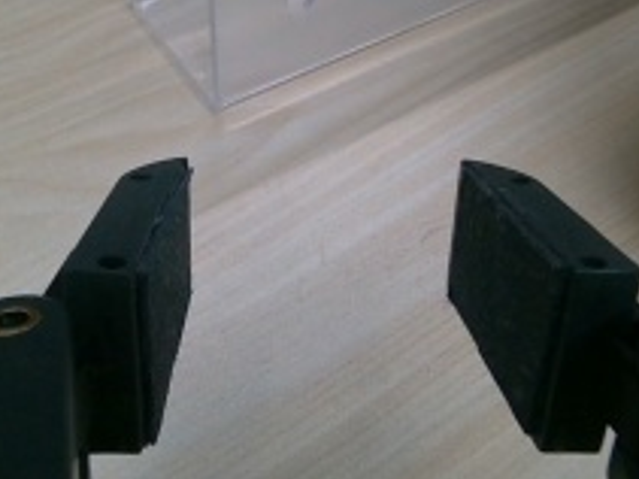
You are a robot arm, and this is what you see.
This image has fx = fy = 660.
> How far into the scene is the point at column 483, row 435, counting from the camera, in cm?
It's about 15.4 centimeters away.
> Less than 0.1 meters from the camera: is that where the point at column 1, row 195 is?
No.
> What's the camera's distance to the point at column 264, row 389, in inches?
I'd say 6.1 inches.
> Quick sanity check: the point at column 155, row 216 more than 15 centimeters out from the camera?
No.
